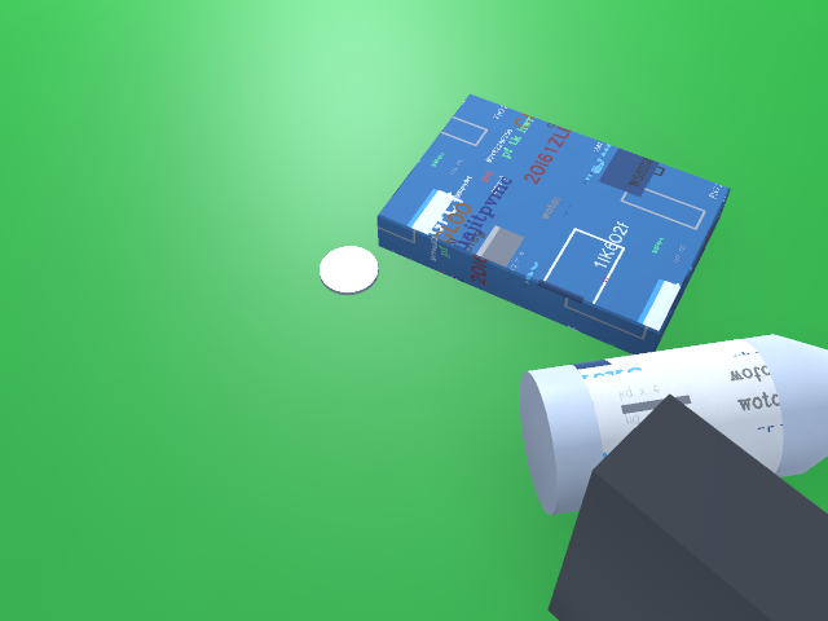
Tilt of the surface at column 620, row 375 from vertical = 71°
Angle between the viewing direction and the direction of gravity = 36°
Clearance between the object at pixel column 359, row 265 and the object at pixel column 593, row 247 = 0.5 centimetres
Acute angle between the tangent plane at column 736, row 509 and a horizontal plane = 0°
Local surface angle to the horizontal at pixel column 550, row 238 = 0°
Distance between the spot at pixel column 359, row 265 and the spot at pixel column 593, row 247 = 9.3 centimetres
